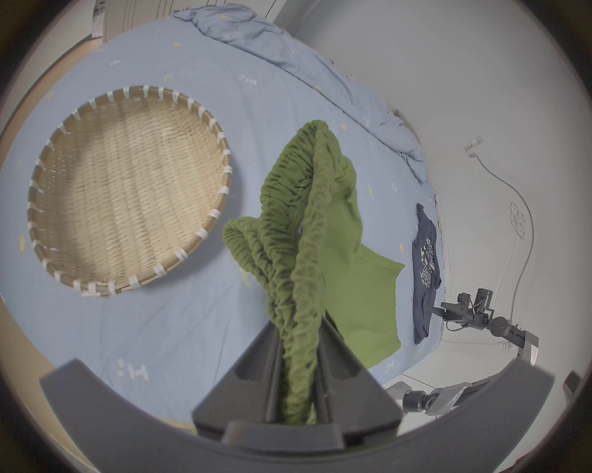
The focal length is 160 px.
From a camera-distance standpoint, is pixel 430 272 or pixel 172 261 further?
pixel 430 272

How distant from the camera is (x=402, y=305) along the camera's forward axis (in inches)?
17.49

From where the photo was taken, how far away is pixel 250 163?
267 millimetres

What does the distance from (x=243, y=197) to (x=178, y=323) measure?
0.701 feet

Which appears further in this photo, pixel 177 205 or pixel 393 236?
pixel 393 236

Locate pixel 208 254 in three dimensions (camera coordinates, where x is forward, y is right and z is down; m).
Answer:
(0.209, -0.125, 0.025)

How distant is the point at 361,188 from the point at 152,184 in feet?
1.557

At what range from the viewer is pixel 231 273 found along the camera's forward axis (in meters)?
0.221

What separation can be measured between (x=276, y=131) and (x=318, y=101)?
27.2 cm

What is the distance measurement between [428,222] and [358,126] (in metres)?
0.557

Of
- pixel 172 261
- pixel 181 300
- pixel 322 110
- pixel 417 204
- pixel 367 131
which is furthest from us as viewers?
pixel 417 204

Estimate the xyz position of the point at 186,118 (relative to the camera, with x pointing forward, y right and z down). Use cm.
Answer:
(18.1, -17.1, -18.4)

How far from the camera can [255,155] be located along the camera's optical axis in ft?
0.902

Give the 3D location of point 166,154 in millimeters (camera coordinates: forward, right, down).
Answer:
(186, -200, -127)

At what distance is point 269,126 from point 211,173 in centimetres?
18.9

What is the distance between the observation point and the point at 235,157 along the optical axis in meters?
0.254

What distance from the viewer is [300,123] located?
355mm

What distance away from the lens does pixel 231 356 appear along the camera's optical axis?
0.193 metres

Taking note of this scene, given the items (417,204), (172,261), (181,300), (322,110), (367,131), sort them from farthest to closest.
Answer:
1. (417,204)
2. (367,131)
3. (322,110)
4. (181,300)
5. (172,261)

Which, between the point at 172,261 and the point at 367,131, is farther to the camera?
the point at 367,131

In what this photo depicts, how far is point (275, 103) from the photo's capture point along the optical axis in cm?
32.9

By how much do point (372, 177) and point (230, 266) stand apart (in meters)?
0.490

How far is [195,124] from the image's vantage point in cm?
18.7
